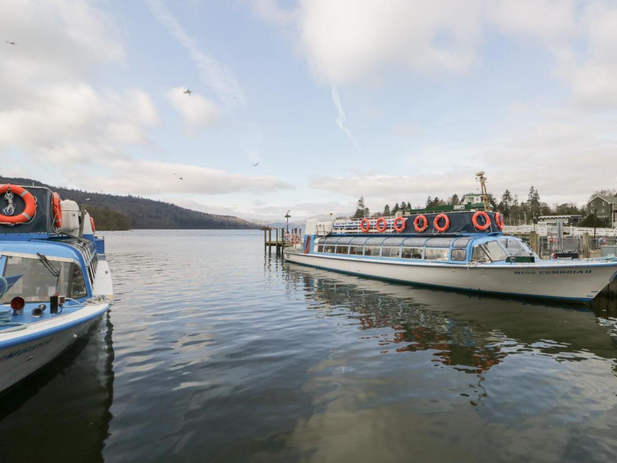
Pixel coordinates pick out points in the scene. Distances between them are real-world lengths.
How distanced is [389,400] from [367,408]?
596mm

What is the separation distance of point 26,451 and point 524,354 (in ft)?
39.3

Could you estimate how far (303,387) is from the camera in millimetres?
7648

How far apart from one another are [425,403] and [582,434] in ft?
8.90

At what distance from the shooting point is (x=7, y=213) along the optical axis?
8953 mm

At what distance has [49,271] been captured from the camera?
8.43 m

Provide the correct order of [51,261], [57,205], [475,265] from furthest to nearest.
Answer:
[475,265] → [57,205] → [51,261]

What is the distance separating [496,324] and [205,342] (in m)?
11.1

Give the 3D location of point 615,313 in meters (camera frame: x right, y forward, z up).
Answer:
(14.35, 15.12, -3.81)

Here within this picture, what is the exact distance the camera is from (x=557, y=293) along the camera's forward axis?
53.8 feet

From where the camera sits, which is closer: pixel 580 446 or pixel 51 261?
pixel 580 446

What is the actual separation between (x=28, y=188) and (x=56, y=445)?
23.5ft

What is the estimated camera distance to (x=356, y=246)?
27812mm

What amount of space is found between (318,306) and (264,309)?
2740mm

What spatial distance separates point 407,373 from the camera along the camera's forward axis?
8414 millimetres

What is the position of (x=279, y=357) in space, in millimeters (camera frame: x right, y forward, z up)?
(-856, 9539, -3703)

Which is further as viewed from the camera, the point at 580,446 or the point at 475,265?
the point at 475,265

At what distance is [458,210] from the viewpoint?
22641 mm

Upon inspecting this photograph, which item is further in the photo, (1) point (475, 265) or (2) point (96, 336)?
(1) point (475, 265)

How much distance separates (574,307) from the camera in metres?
15.7

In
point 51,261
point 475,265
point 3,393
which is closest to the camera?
point 3,393

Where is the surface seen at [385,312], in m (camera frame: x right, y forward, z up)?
(3.62, 15.17, -3.77)

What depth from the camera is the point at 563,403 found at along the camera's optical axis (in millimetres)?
6965
